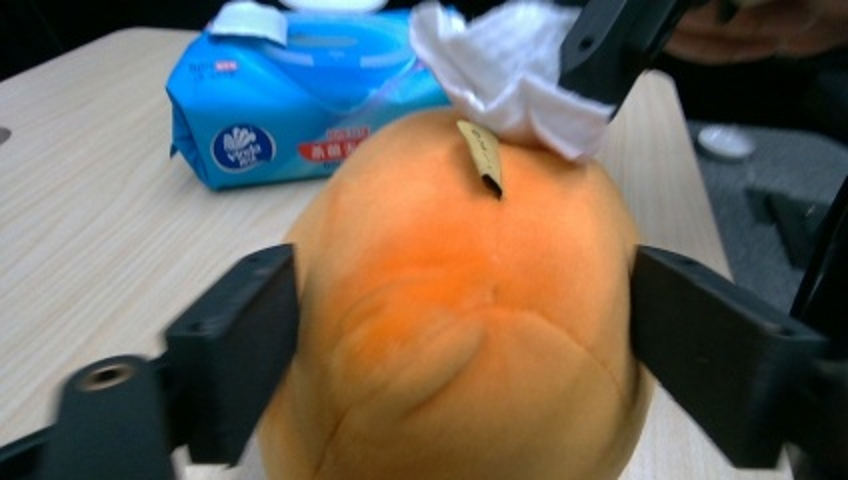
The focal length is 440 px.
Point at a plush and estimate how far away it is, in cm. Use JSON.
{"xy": [467, 375], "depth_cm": 7.3}
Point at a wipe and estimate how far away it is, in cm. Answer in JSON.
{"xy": [491, 57], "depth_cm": 9.3}
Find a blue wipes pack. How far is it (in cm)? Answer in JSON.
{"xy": [293, 81], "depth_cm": 24.3}
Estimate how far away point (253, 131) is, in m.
0.244
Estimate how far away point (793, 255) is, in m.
1.075
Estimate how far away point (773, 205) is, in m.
1.207
